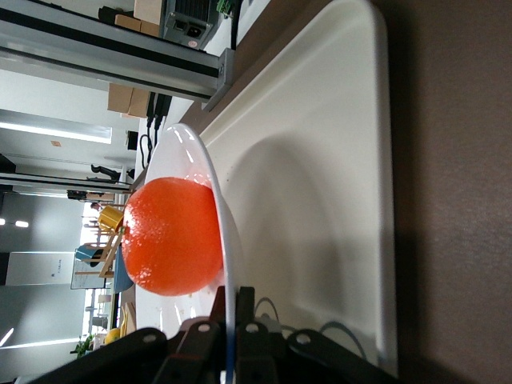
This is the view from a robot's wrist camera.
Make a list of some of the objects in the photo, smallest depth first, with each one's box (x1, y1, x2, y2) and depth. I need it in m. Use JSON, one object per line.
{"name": "orange fruit", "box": [122, 178, 222, 296], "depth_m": 0.159}
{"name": "white plastic tray", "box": [201, 0, 397, 373], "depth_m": 0.181}
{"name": "gray power supply", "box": [161, 0, 222, 50], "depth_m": 0.398}

